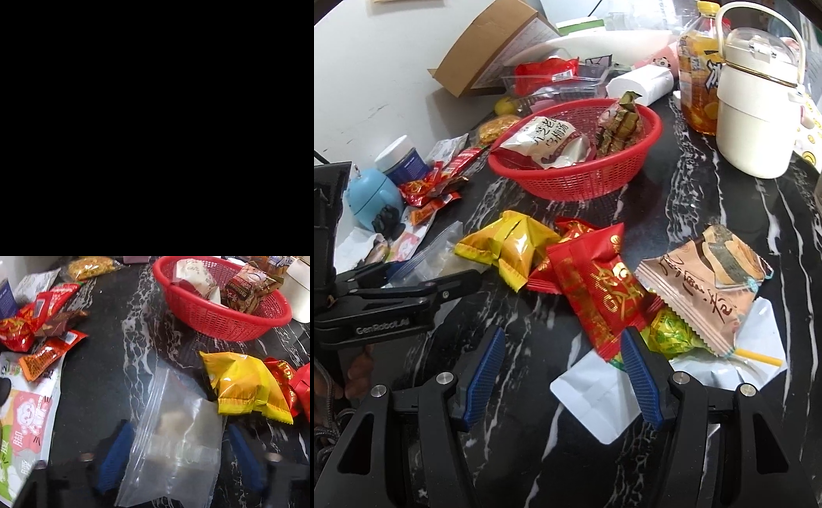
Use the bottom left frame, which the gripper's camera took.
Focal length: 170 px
The camera sees the point at 72,382 at a depth of 14.4 centimetres.
The nearer to the camera, of the point at 240,361 and the point at 272,306, is the point at 240,361.
In camera coordinates, the point at 44,322 has a depth of 15.9 centimetres.
distance from the point at 213,324 to the point at 72,382 is roughly 14.0 centimetres
The depth of the point at 248,277 is 16.6 centimetres.
